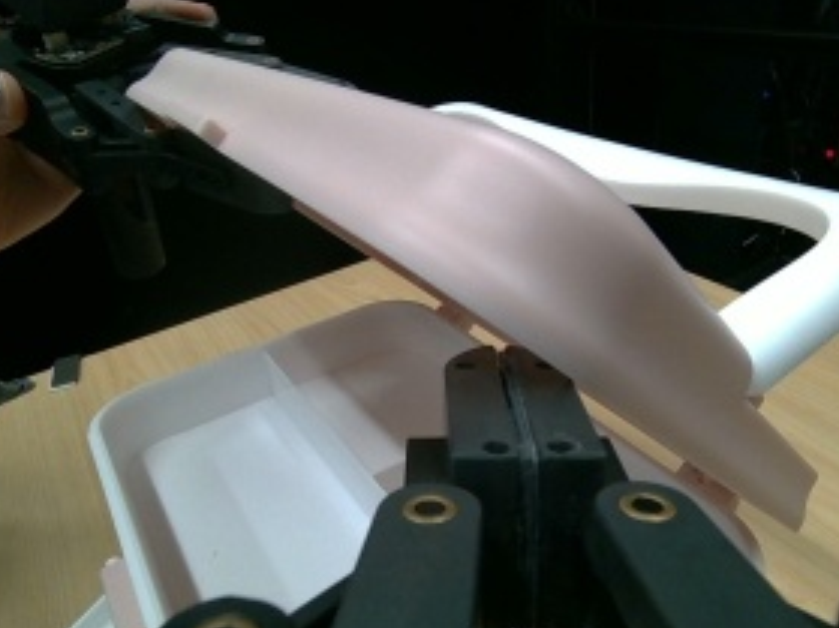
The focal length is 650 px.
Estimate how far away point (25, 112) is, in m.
0.220
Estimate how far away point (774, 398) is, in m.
0.442
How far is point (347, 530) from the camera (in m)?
0.236
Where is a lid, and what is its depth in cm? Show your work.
Location: (440, 193)
Edge pixels: (464, 308), (561, 160)
Apparent size = sqrt((561 - 464)**2 + (308 - 160)**2) = 177 px
True size ~ 2.3 cm
Depth = focal length * true size / apparent size = 650 * 2.3 / 177 = 8.4 cm
